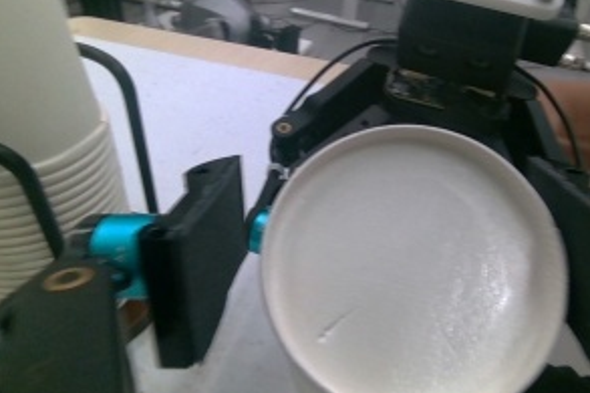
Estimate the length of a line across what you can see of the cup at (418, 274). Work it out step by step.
True span ≈ 5.8 cm
Opposite edges: (262, 274), (566, 274)
Span in pixels = 566 − 262 = 304 px
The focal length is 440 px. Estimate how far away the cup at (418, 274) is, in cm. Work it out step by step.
Distance = focal length × true span ÷ span in pixels = 440 × 5.8 ÷ 304 = 8.4 cm
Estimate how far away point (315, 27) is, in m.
2.557
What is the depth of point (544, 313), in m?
0.081
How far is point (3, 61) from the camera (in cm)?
14.6
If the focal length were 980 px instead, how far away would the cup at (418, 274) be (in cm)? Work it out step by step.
Distance = focal length × true span ÷ span in pixels = 980 × 5.8 ÷ 304 = 18.7 cm
